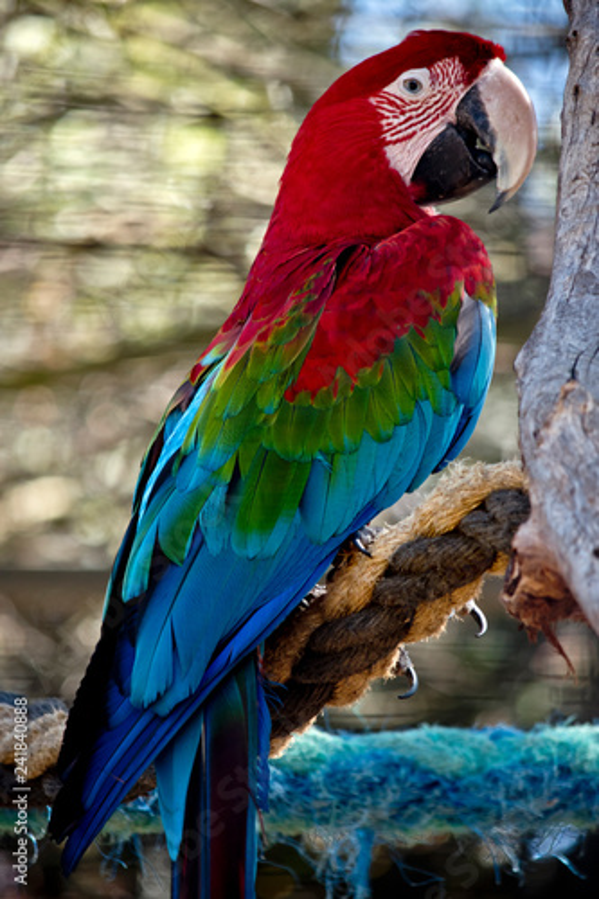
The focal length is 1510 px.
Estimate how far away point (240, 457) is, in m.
0.917
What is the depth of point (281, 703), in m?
0.916
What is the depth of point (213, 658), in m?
0.867
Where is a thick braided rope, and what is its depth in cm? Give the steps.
Location: (394, 596)
Opposite edges: (272, 711), (520, 473)
Span in the image = √((520 − 272)² + (711 − 473)²) = 344 px
Actual span ≈ 20.0 cm
Depth = focal length × actual span / span in the image = 1510 × 20.0 / 344 = 87.8 cm
